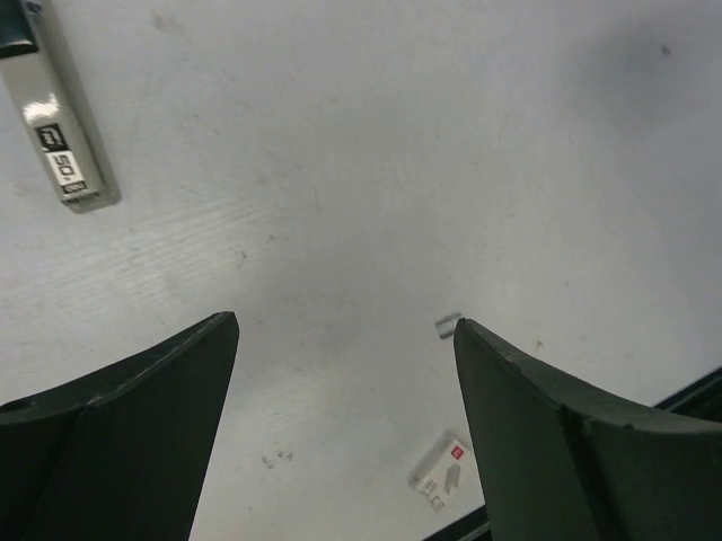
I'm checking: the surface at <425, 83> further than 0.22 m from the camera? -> yes
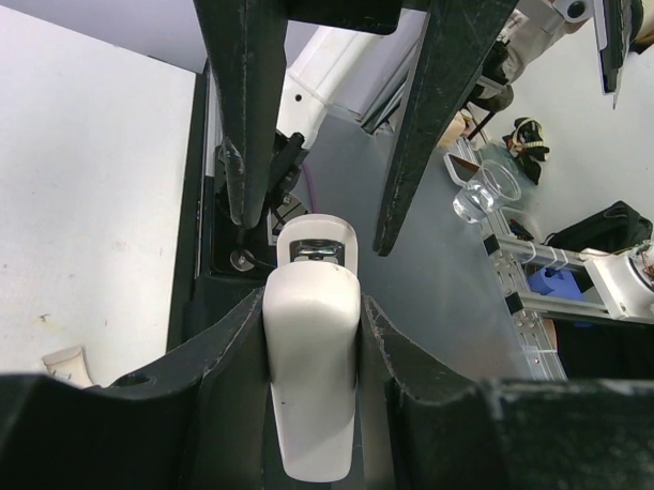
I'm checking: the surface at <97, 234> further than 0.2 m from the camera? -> yes
